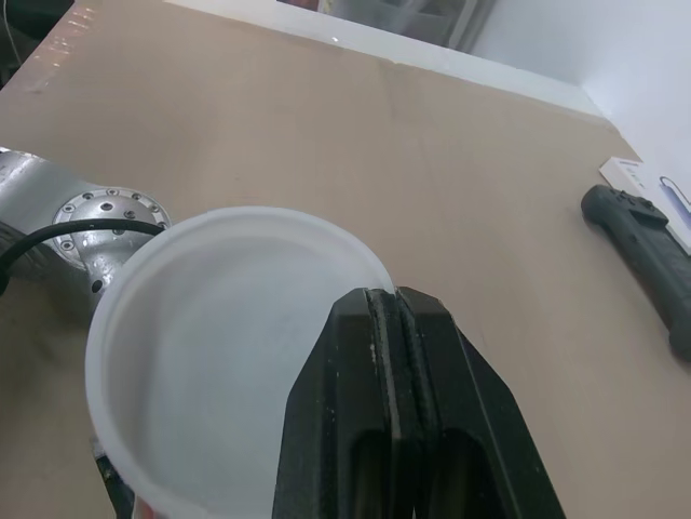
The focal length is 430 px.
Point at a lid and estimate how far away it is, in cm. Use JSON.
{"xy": [216, 357], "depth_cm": 9.7}
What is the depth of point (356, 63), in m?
0.575
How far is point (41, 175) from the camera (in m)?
0.229
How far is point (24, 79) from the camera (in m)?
0.372
